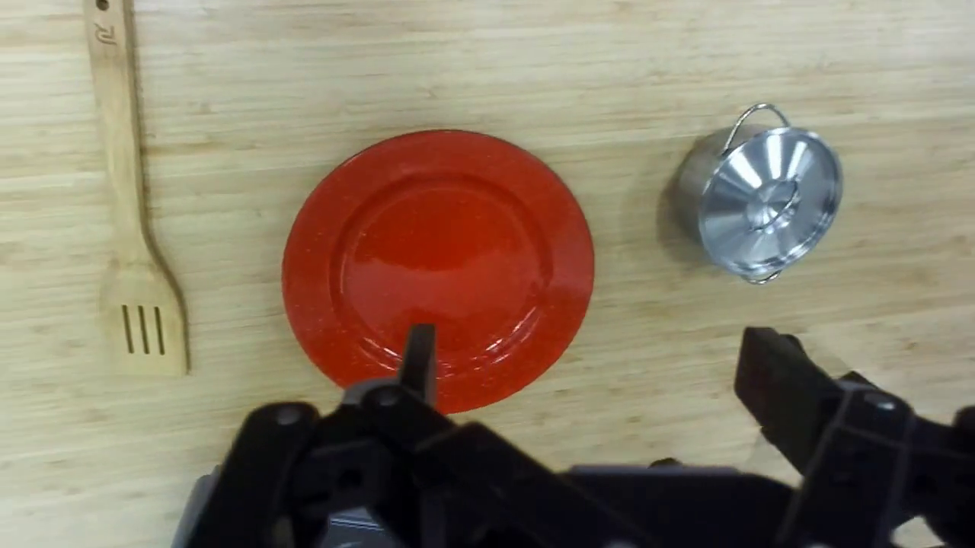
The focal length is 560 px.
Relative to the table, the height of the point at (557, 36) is 0.000 m.
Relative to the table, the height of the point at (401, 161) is 0.015 m.
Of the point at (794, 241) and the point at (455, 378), the point at (794, 241) is higher.
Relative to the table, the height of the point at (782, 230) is 0.052 m.
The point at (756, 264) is 0.052 m above the table.
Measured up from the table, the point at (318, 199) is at 0.019 m.
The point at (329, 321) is 0.015 m above the table.
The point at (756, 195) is 0.052 m above the table.
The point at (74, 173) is 0.000 m above the table.
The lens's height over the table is 0.437 m.
